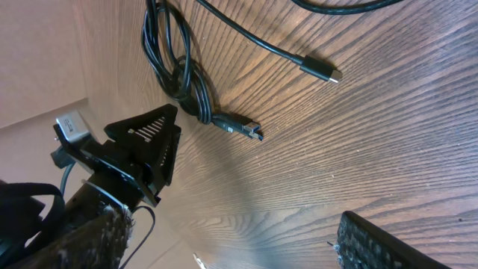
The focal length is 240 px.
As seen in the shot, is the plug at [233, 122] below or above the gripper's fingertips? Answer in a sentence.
In the shot, the plug at [233, 122] is above the gripper's fingertips.
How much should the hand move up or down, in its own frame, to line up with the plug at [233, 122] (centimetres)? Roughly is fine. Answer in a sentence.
Go 4 centimeters down.
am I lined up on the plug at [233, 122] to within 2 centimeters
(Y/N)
N
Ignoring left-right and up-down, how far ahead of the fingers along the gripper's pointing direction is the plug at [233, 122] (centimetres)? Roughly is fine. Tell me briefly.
19 centimeters more.
